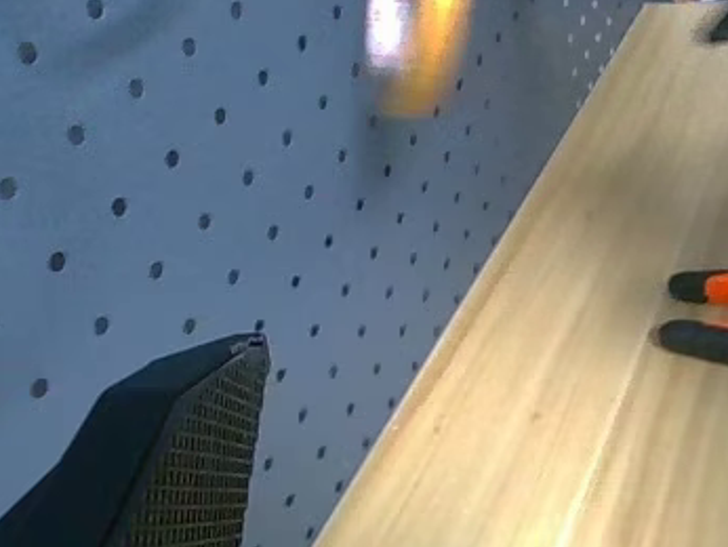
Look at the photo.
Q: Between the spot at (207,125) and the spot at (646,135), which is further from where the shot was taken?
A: The spot at (646,135).
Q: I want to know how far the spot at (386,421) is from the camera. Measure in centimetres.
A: Roughly 37.7 cm.
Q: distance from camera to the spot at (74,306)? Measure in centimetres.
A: I'd estimate 22.9 cm.
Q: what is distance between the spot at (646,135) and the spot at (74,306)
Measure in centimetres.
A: It comes to 37.9 cm.
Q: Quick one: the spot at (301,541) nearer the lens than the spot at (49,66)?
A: nope
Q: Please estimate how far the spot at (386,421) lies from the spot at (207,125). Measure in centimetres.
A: I'd say 17.3 cm.
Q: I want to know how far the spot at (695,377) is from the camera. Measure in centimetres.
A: Around 35.3 cm.
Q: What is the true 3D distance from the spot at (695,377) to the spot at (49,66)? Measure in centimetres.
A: Roughly 28.1 cm.
